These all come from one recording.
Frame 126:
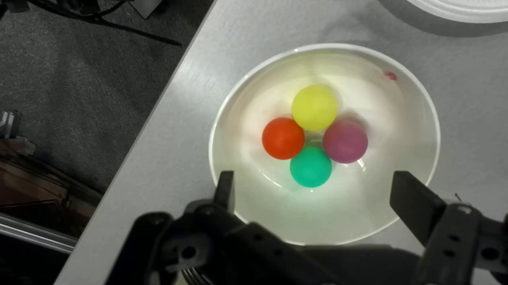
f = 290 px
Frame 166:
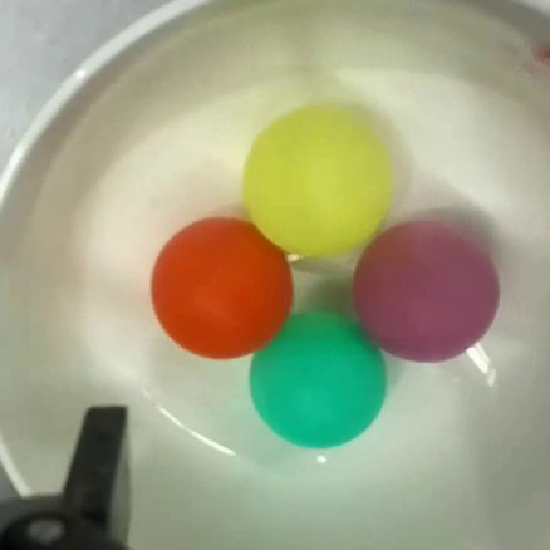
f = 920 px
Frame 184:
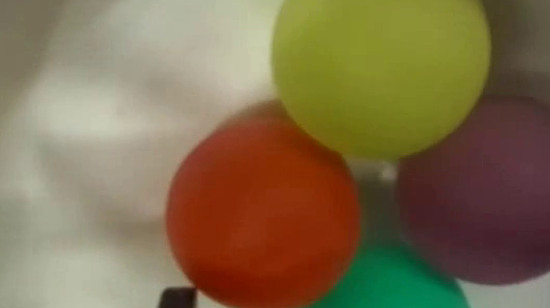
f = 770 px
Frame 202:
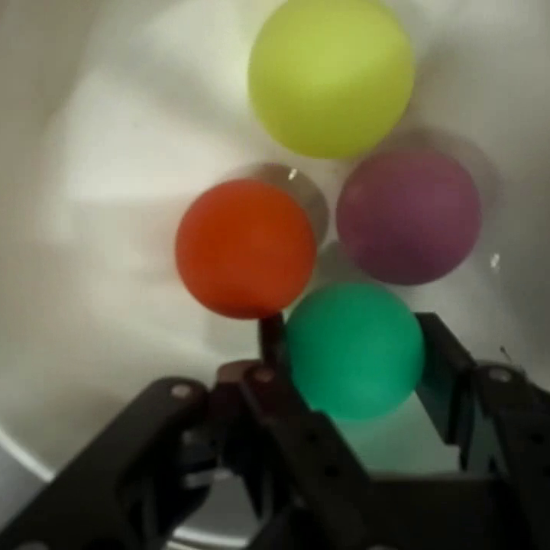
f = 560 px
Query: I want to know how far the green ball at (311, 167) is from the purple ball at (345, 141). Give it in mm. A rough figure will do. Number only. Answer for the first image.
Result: 38
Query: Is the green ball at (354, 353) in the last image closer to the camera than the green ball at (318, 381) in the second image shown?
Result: yes
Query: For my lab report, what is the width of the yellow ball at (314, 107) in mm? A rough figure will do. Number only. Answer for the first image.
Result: 39
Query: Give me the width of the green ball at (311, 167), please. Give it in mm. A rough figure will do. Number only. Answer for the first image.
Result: 36
